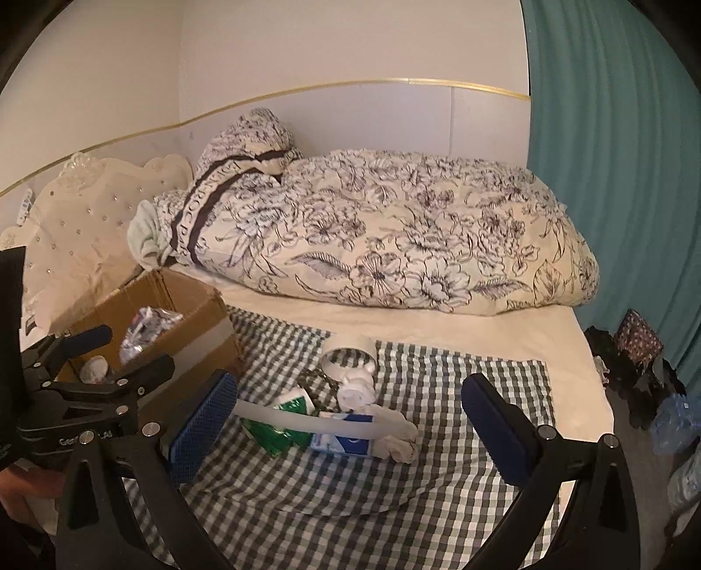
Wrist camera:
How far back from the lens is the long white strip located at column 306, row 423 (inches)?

approx. 11.3 in

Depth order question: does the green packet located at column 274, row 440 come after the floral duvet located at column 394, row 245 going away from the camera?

nope

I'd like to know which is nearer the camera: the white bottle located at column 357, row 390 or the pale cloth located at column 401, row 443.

the pale cloth

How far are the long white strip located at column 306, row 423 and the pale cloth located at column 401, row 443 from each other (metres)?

approx. 0.110 m

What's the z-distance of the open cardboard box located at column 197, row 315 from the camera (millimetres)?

approx. 300 mm

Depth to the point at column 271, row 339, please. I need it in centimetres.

approx. 47.8 cm

